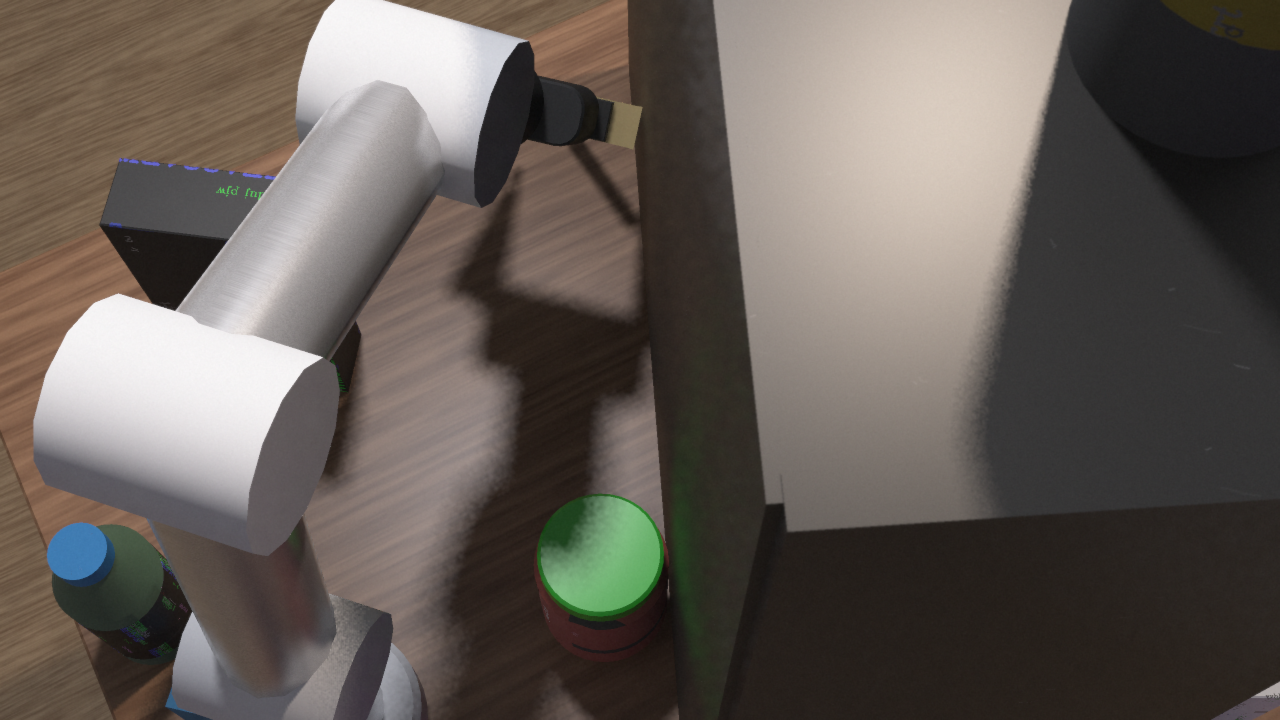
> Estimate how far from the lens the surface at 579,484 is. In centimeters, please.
94.8 cm
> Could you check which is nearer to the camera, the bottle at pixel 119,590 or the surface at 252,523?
The surface at 252,523
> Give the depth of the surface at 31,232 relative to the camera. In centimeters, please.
200.5 cm
